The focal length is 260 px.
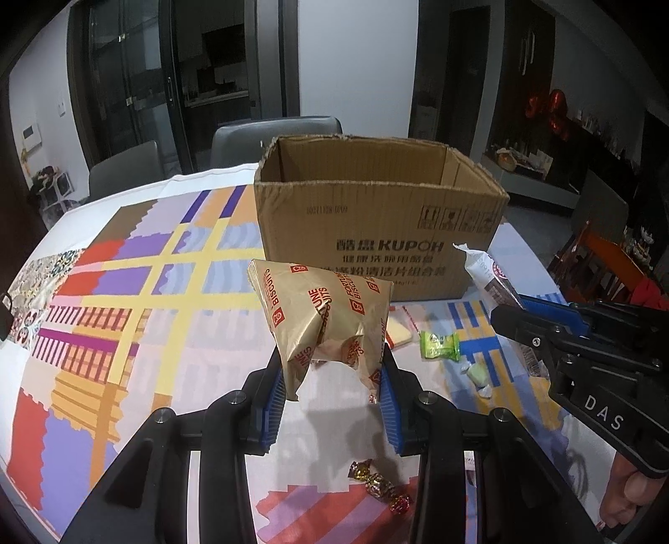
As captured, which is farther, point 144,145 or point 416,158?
point 144,145

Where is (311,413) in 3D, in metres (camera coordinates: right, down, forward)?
(-0.018, 0.116, 0.210)

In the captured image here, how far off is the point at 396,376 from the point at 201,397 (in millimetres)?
209

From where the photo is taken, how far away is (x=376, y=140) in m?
0.282

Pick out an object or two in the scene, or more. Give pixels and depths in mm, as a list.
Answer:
- yellow packet (399,331): 259 mm
- open cardboard box (376,234): 218 mm
- patterned tablecloth (126,318): 272 mm
- stick (489,276): 129 mm
- green candy (439,345): 244 mm
- pale candy (477,373): 223 mm

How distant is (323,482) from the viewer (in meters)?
0.167

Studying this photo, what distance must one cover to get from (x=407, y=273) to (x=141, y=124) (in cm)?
183.0

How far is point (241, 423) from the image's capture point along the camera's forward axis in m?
0.068

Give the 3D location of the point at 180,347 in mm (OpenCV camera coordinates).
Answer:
(-171, 71, 250)

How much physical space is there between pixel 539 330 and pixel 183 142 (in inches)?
68.89

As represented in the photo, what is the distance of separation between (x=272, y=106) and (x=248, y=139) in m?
0.856

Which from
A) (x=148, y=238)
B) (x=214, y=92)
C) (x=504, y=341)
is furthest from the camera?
(x=214, y=92)

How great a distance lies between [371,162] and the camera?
0.304 m

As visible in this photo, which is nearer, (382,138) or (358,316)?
(358,316)

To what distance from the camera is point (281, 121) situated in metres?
0.591

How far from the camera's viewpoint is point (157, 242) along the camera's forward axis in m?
0.386

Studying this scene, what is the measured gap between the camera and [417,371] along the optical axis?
23.8 cm

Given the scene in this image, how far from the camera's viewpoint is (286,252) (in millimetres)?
229
